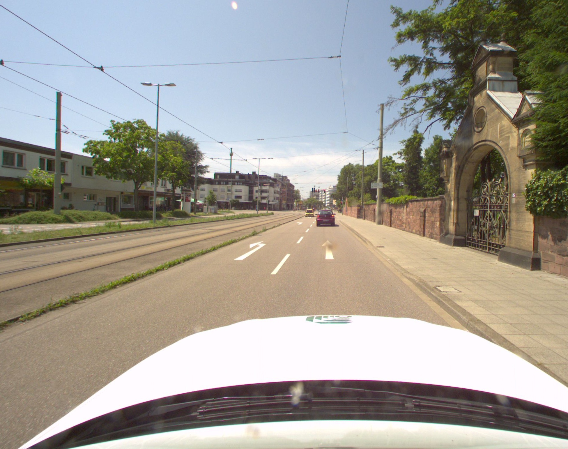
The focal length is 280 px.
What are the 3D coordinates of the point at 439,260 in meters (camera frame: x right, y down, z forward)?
(4.36, 1.00, 7.37)

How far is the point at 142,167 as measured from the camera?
32776mm

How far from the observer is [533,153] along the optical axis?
566cm

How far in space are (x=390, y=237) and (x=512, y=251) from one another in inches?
257

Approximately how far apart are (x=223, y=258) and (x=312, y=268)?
3299mm

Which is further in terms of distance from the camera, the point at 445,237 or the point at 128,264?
the point at 445,237

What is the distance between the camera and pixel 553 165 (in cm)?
557

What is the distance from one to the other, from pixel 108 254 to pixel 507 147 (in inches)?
492

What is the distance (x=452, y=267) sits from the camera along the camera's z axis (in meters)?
6.47

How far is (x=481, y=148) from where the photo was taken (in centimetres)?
832

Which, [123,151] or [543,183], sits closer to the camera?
[543,183]

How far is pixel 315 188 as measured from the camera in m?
64.9

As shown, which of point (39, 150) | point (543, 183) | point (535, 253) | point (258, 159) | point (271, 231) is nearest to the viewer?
point (543, 183)

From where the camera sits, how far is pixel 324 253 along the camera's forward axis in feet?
31.2

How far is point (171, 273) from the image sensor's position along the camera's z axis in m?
7.55

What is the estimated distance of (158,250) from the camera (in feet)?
35.8

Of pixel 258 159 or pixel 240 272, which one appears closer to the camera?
pixel 240 272

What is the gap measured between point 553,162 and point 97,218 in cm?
3262

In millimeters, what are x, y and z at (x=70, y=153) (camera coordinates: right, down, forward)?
(-23245, -7923, 34941)

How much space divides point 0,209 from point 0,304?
3227 cm

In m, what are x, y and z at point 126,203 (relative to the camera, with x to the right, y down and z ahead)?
(-25.57, -3.66, 51.30)

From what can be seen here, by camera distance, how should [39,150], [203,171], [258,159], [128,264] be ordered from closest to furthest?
[128,264] → [39,150] → [258,159] → [203,171]

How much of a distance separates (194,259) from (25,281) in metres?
3.70
